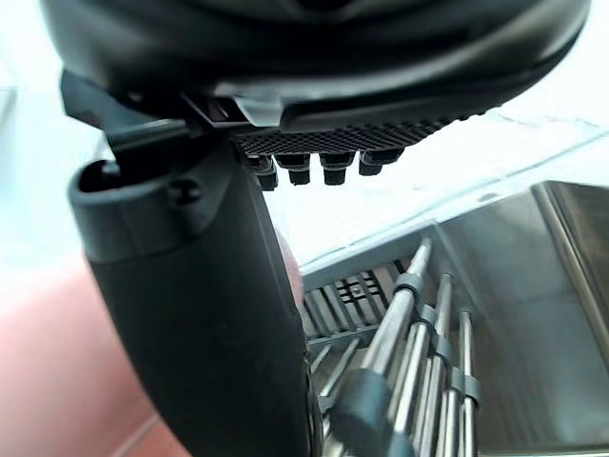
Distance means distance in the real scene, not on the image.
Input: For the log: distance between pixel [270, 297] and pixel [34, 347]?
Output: 0.086 metres.
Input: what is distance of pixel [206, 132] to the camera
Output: 0.060 metres.
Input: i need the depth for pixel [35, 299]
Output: 0.097 metres.
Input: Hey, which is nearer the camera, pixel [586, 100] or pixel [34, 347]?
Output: Pixel [34, 347].
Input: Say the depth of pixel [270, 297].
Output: 0.068 metres.
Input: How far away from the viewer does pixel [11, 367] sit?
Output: 0.086 metres.
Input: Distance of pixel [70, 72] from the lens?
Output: 0.052 metres.
